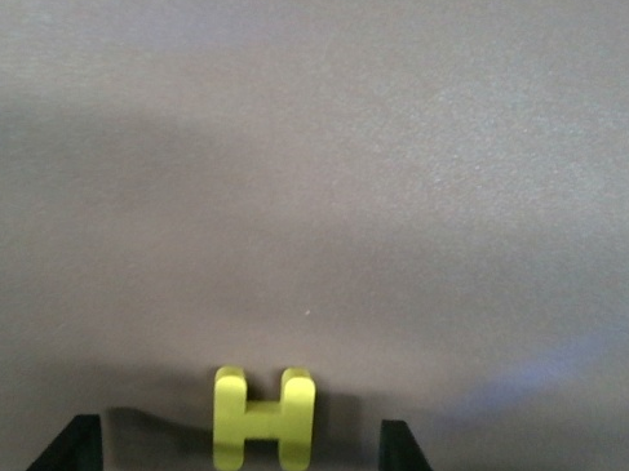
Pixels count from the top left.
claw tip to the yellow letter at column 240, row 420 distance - 23 mm.
